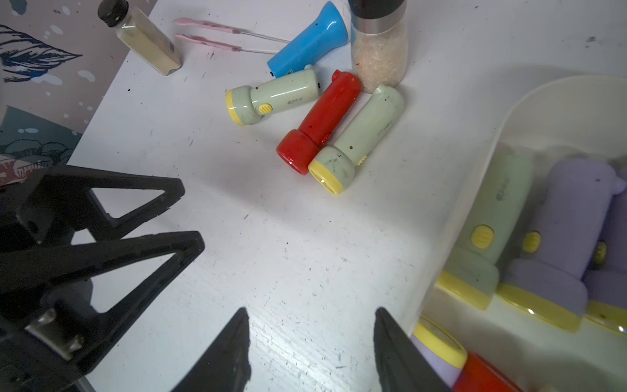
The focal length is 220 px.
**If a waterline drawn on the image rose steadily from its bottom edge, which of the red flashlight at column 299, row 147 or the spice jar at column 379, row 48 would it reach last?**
The spice jar

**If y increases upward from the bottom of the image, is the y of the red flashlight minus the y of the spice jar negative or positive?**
Negative

